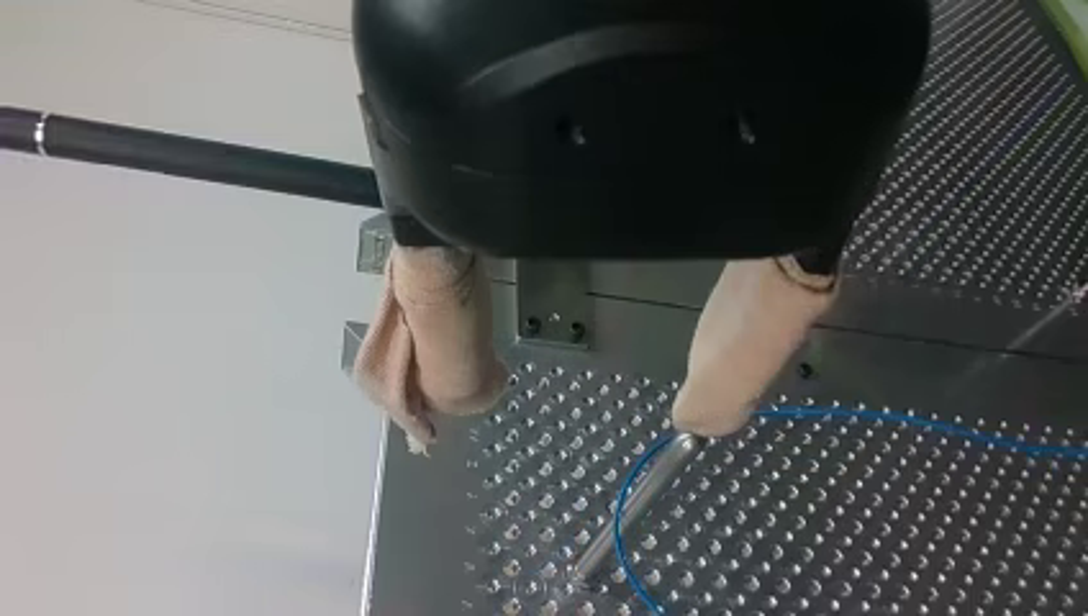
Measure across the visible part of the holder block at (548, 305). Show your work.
Physical size ≈ 5.3 cm
Edge pixels: (517, 305), (591, 305)
Apparent size = 591 − 517 = 74 px
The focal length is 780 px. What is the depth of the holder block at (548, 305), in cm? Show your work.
Depth = focal length × physical size / apparent size = 780 × 5.3 / 74 = 55.9 cm
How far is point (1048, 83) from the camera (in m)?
0.930
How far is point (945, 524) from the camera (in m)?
0.509
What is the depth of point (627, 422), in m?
0.494
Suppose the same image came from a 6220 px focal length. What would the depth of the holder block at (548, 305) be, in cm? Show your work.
Depth = focal length × physical size / apparent size = 6220 × 5.3 / 74 = 445.5 cm
